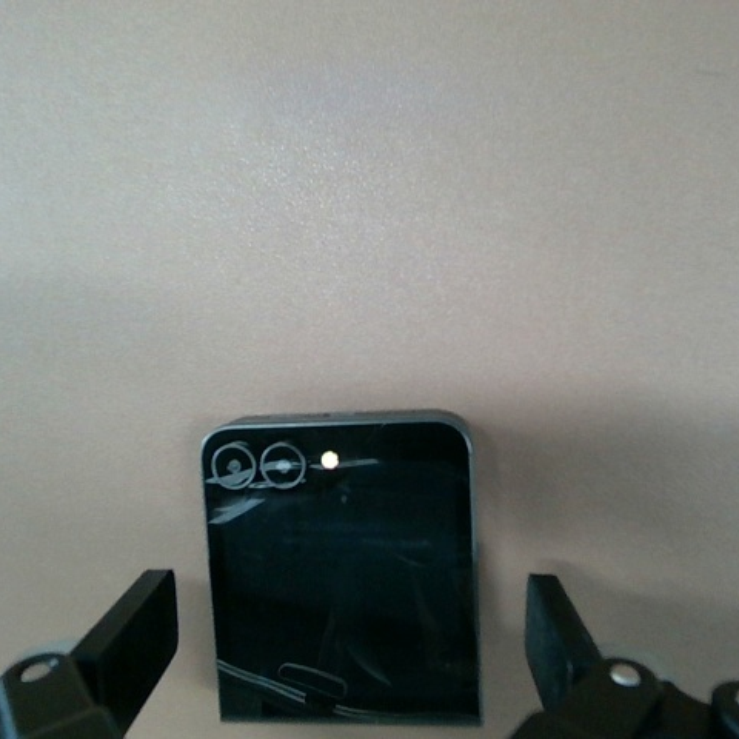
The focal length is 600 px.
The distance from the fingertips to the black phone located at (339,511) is 0.025 m.
